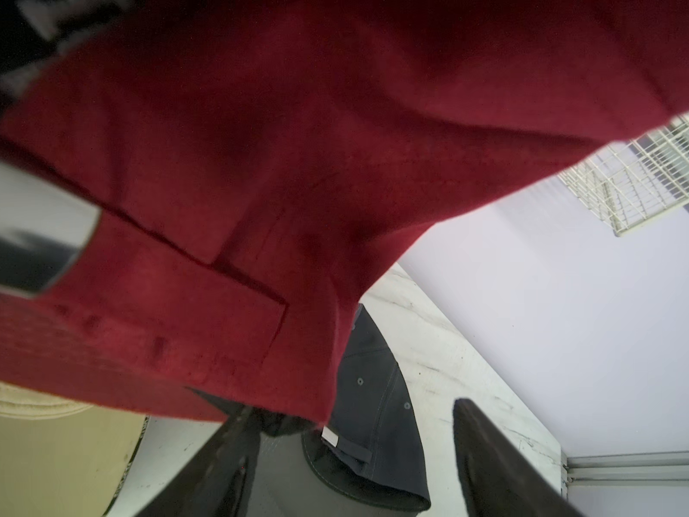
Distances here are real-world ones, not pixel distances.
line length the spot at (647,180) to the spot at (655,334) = 21.9 centimetres.
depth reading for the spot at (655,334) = 39.9 centimetres.
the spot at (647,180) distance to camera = 32.3 centimetres.
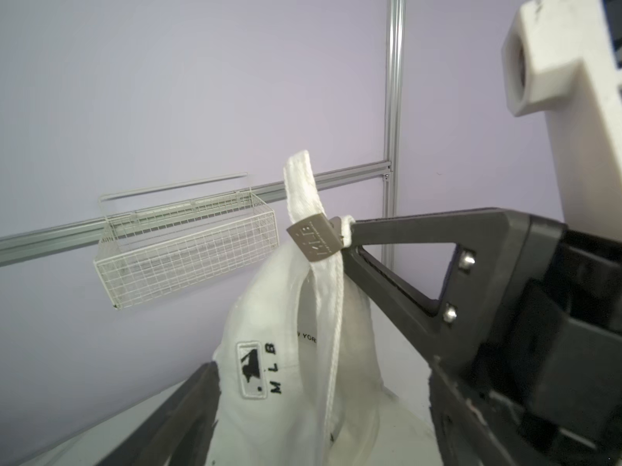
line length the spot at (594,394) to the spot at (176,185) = 59.3 centimetres.
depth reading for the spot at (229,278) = 66.3 centimetres.
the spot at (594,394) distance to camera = 6.1 centimetres.
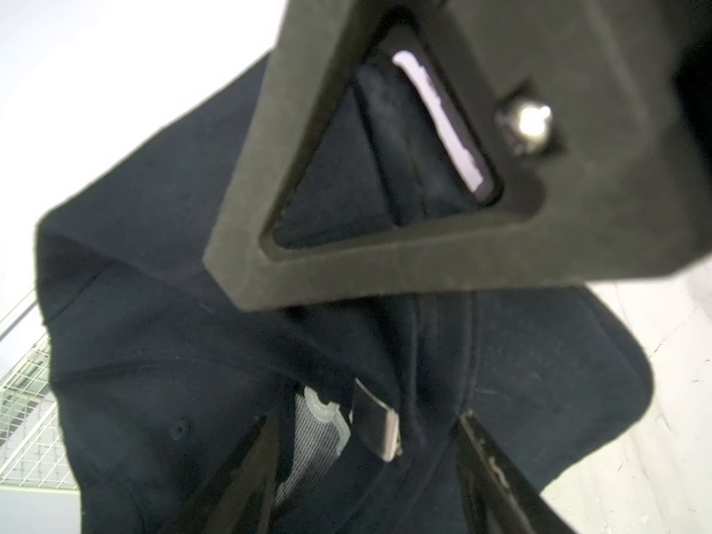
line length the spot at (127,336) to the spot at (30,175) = 37.3 centimetres.
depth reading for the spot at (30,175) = 34.4 centimetres.
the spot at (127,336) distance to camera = 11.8 centimetres.
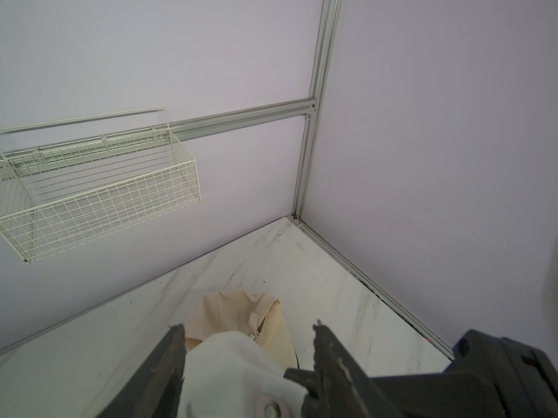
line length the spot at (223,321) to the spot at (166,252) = 27.4 centimetres.
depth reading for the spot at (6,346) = 47.6 centimetres.
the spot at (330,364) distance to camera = 8.7 centimetres.
